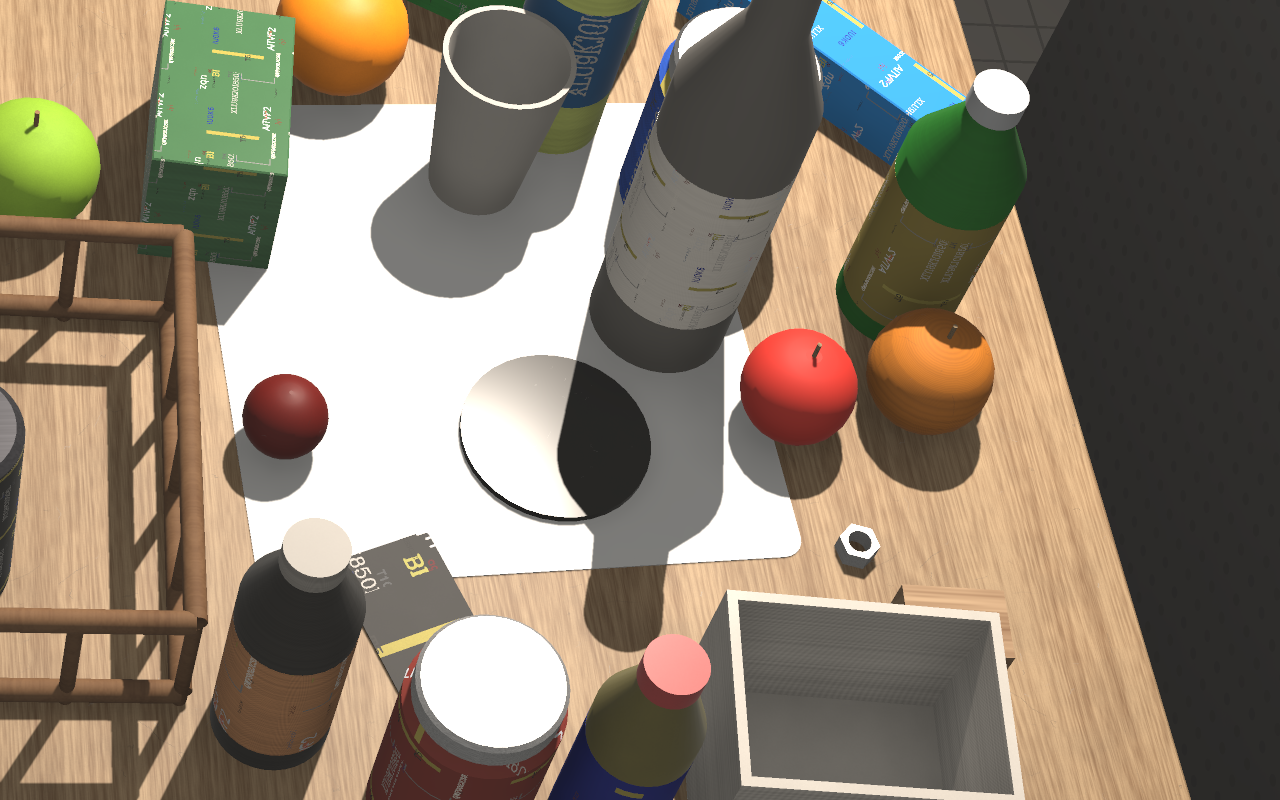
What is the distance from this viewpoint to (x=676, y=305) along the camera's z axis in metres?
1.448

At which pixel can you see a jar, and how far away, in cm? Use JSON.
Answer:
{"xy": [474, 716], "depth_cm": 120.8}

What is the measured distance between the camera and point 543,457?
144.1 centimetres

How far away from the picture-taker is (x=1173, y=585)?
1.918 meters

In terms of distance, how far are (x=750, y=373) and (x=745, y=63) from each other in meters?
0.198

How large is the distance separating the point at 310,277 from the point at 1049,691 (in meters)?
0.442

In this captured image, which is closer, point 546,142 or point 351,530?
point 351,530

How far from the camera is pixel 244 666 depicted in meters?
1.247

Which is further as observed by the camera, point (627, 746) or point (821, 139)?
point (821, 139)

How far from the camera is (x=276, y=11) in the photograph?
152.5 centimetres

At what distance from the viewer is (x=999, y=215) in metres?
1.462

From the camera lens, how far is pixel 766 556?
1.445 meters

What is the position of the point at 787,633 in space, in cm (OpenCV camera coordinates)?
(7.1, 11.2, 134.6)

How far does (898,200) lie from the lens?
1472mm

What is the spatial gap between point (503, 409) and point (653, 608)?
133mm

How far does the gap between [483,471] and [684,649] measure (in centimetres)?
24.9

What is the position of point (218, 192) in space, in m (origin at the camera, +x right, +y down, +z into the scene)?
(-0.214, -0.105, 1.419)

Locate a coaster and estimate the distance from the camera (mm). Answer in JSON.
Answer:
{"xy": [555, 438], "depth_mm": 1450}

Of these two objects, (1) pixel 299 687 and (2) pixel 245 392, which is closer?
(1) pixel 299 687
